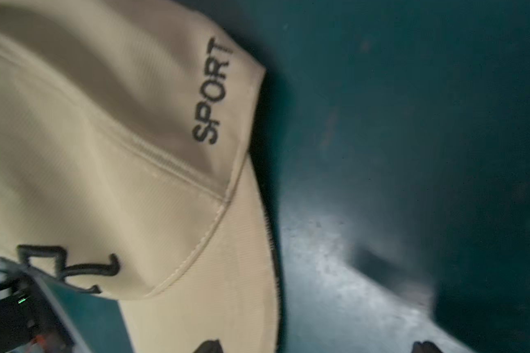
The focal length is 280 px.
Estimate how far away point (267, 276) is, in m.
0.138
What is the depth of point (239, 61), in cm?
11.9
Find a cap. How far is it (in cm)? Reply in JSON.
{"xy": [79, 132], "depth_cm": 12.0}
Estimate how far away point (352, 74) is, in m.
0.112
